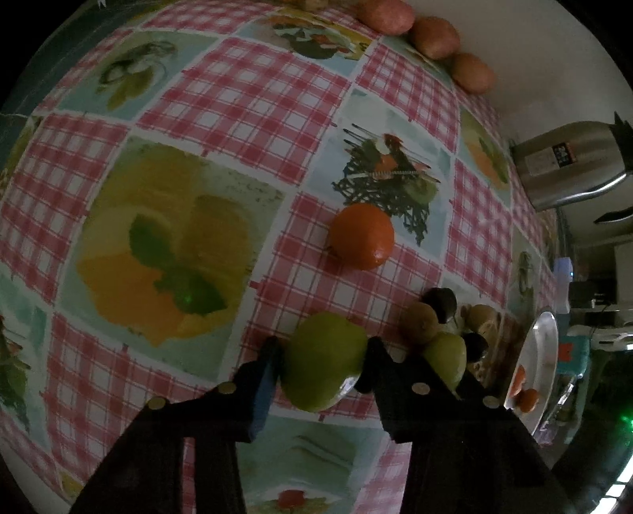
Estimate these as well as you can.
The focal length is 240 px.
What distance separates the checked tablecloth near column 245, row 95 from the green apple near column 325, row 364? Measure in cm.
Just about 17.8 centimeters.
Compute the depth of the green apple in camera coordinates. Measure in cm.
Around 10.3 centimeters.
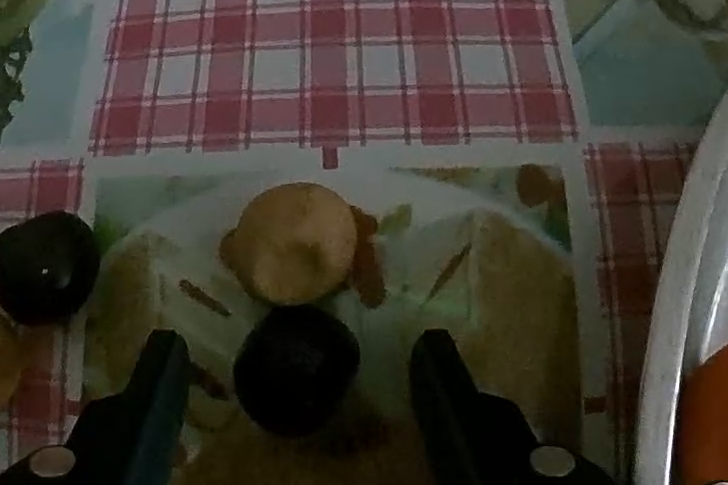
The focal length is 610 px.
Compute the depth of the pale brown fruit in camera coordinates. Measure in cm.
Around 11.9 centimeters.
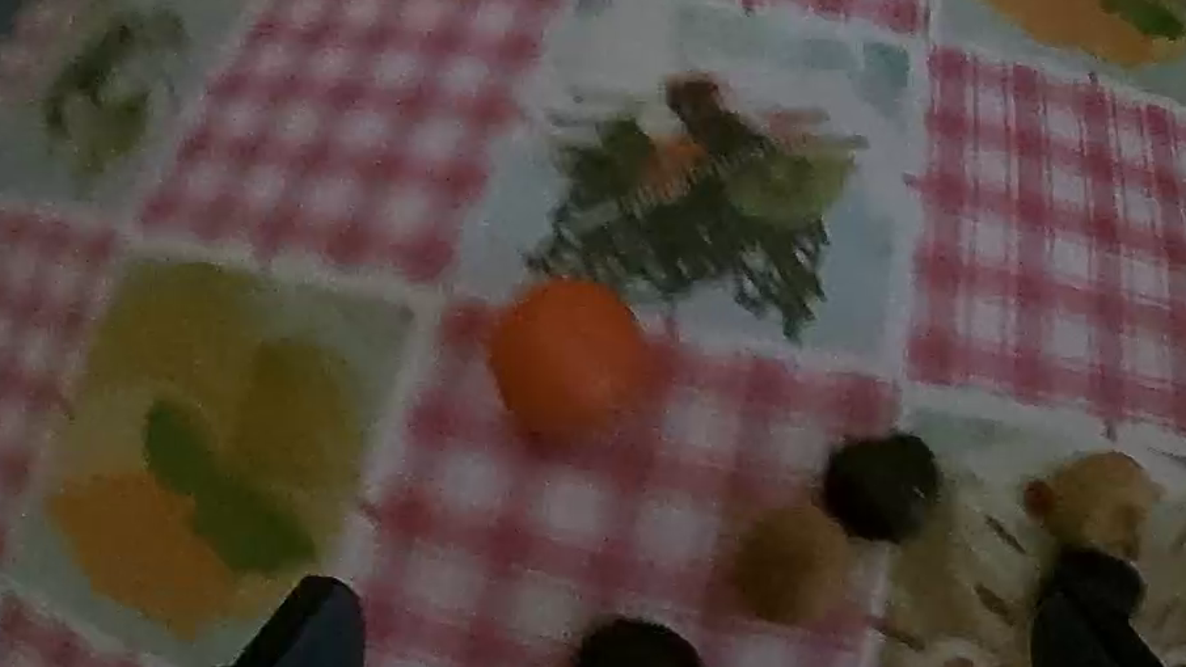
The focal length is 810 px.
Compute the depth of the yellowish fruit in camera coordinates. Measure in cm.
Around 17.6 centimeters.
